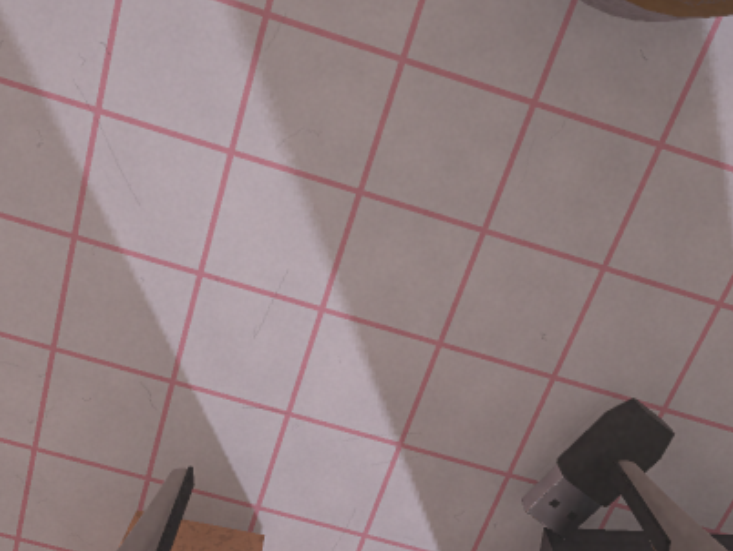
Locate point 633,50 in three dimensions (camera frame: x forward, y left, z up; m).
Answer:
(0.115, -0.048, 0.041)

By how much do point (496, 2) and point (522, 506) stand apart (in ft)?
0.35

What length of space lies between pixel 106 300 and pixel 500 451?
9.1cm

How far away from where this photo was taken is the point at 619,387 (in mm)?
138

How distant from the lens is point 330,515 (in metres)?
0.15

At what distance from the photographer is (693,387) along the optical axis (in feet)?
0.45

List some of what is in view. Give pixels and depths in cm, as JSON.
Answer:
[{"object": "USB stick", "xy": [591, 466], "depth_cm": 13.5}]

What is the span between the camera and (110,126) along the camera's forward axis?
0.12 metres

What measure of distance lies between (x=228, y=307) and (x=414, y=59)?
61mm

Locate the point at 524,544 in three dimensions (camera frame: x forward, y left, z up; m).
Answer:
(0.151, -0.037, -0.063)

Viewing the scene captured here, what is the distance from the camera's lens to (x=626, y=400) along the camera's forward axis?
0.455ft

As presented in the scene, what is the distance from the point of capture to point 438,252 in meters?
0.13

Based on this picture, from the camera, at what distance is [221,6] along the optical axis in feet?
0.36

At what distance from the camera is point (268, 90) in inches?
4.56

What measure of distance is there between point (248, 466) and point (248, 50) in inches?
3.49
